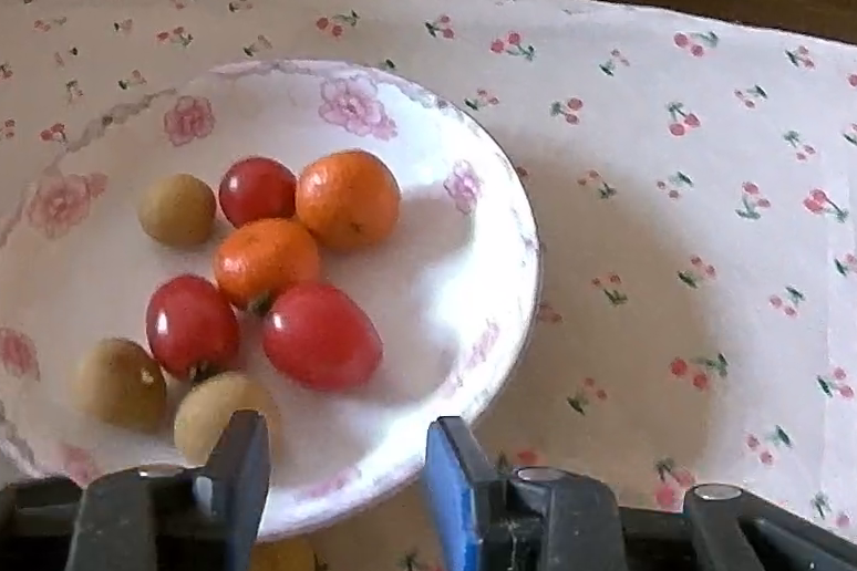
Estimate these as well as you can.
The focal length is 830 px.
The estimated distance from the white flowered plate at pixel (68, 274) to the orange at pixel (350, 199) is 4.1 inches.
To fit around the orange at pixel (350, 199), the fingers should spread 1.3 inches.
